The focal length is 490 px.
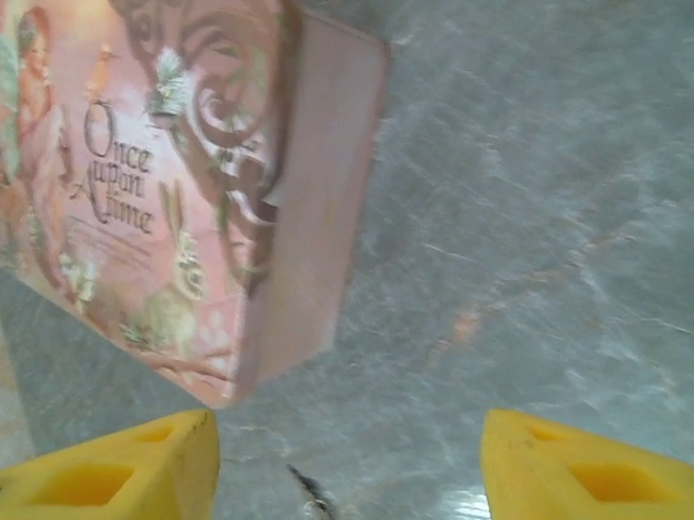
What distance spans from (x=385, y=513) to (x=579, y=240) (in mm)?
189

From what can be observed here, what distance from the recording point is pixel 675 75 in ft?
0.579

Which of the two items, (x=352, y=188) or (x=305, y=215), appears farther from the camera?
(x=352, y=188)

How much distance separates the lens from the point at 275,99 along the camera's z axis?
0.583ft

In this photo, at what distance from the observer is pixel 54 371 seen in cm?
49.1

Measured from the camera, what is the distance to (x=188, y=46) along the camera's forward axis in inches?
7.69

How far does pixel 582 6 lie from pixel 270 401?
275 mm

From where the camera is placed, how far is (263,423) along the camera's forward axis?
0.330 metres

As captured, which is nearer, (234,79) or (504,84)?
(234,79)

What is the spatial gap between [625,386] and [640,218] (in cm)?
7.0

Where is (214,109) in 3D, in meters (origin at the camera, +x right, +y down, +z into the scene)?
(-0.053, -0.060, 0.192)

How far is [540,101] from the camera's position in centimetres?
20.4

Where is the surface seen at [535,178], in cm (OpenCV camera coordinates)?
(8.1, -3.5, 20.9)

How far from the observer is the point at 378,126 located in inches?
9.81

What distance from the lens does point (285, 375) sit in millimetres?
311

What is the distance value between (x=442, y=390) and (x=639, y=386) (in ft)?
0.292

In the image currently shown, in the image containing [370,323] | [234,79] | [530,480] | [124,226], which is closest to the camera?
[530,480]

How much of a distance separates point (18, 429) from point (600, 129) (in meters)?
0.728

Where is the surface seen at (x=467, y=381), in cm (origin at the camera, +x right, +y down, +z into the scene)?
(5.9, 6.0, 24.3)

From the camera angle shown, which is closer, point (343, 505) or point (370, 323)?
point (370, 323)

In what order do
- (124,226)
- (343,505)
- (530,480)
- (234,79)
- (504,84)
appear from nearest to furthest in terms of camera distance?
(530,480), (234,79), (504,84), (124,226), (343,505)

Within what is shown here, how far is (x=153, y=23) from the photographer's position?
20.5cm

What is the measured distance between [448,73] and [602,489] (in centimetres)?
19.3
